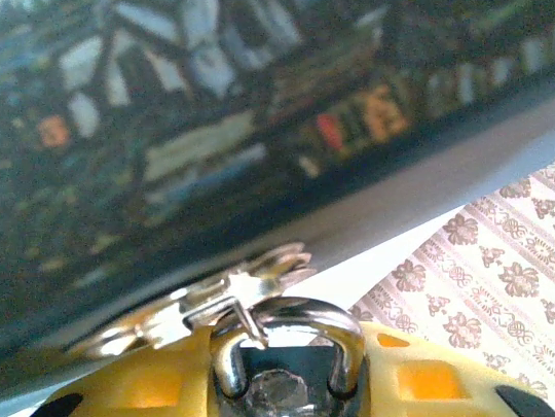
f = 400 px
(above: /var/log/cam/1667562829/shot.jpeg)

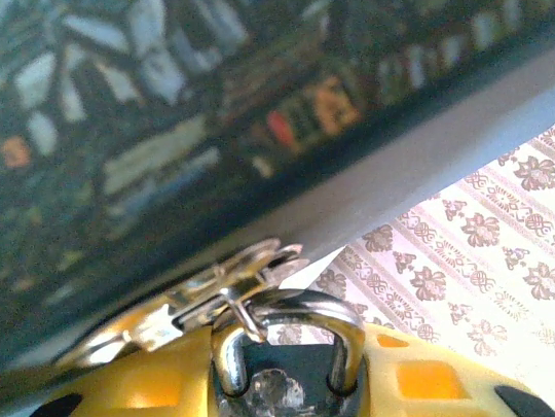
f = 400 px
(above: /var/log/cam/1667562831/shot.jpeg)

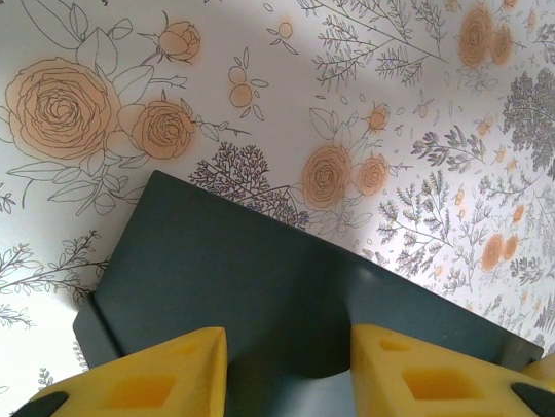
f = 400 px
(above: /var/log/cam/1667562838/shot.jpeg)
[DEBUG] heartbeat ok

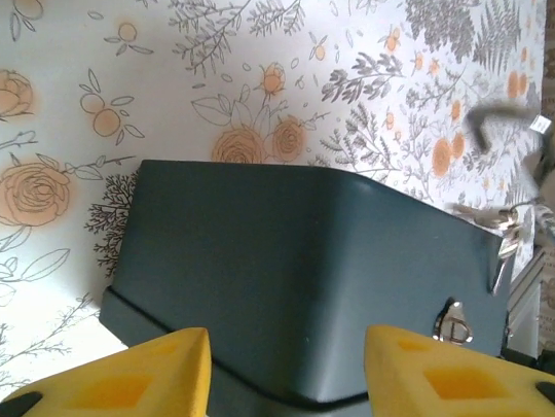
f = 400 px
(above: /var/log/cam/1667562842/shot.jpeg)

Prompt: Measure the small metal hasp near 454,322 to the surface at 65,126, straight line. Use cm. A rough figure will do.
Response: 18 cm

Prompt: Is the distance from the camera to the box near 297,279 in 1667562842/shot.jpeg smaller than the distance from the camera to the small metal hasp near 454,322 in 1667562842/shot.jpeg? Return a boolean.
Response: True

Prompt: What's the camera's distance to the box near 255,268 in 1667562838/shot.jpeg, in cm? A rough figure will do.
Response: 11 cm

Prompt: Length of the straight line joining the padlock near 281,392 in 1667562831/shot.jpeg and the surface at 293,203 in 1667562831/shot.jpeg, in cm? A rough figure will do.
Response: 4 cm

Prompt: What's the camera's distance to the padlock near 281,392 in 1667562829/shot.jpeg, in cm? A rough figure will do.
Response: 7 cm

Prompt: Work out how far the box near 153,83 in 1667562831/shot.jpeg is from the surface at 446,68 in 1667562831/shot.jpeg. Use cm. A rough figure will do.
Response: 4 cm

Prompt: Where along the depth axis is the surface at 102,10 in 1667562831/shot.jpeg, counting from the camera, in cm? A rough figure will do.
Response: 5 cm

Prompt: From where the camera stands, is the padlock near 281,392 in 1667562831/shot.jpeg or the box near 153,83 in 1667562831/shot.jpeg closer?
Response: The box

